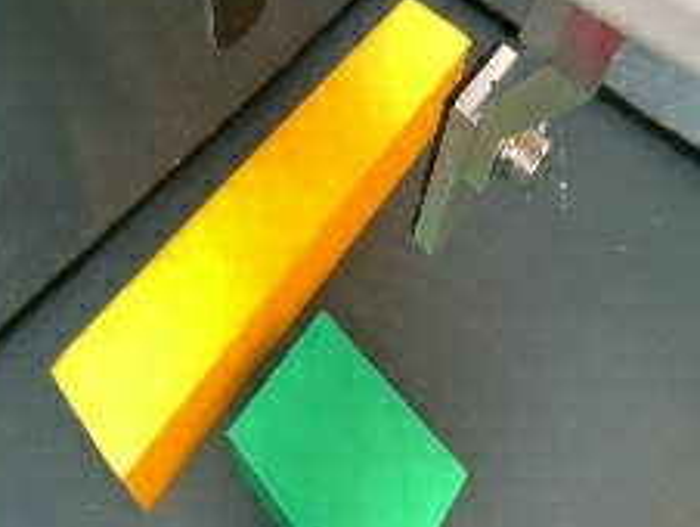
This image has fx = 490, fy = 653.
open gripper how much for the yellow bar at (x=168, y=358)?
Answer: 54 mm.
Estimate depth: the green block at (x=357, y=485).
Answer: 144 mm.
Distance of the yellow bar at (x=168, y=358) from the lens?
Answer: 154 mm.
